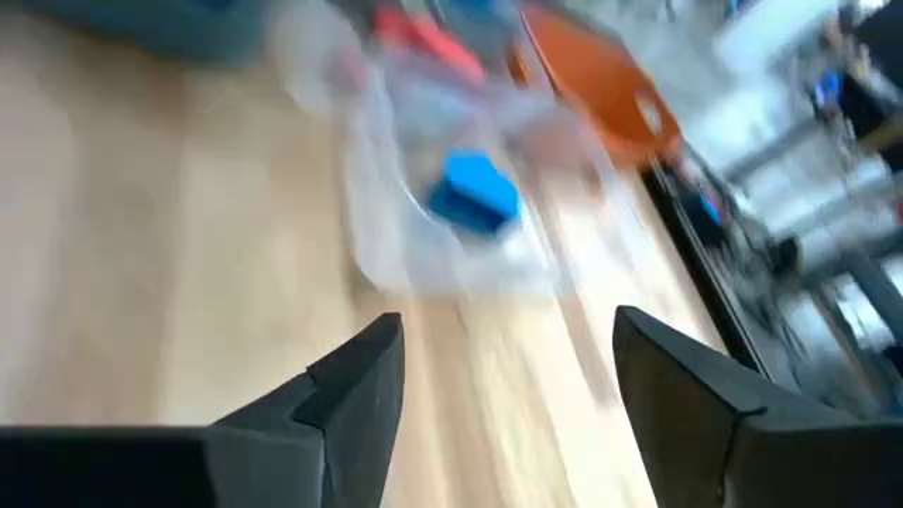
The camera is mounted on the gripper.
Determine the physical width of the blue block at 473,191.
6.2 centimeters, roughly.
